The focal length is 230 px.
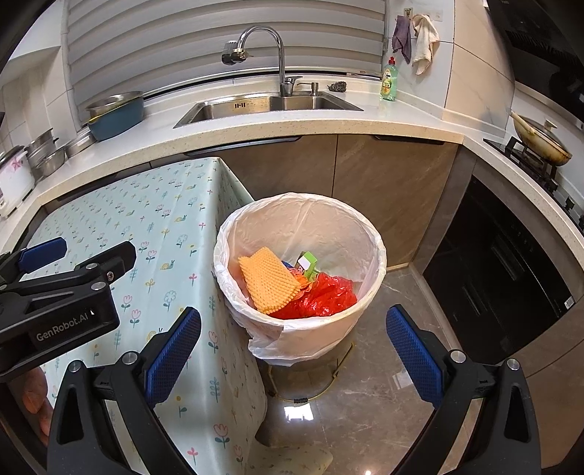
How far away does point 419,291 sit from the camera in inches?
40.79

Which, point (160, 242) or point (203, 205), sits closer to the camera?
point (160, 242)

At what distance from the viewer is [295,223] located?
437mm

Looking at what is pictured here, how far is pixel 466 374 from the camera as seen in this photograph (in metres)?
0.050

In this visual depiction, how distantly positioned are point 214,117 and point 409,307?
1.255 m

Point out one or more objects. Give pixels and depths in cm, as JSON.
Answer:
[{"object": "white-lined trash bin", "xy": [366, 233], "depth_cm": 35.0}, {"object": "green carton", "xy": [306, 265], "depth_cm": 38.2}, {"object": "orange sponge cloth", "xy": [268, 279], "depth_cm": 32.3}]

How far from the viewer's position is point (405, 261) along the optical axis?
1.085m

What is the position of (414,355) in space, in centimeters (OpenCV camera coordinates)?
(5.1, 4.9, 7.6)

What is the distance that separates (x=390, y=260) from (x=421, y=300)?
0.274m

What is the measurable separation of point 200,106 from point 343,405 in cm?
133.1

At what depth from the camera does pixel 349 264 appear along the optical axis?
16.51 inches

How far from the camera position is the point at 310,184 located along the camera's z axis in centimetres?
65.8

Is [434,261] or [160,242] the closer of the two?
[160,242]

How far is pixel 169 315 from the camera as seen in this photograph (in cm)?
21.8

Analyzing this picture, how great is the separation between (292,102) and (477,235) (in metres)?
0.908

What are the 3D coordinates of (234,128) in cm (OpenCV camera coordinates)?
(-13.6, -25.6, 48.5)

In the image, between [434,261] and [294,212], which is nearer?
[294,212]

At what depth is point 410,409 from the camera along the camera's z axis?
0.637 meters
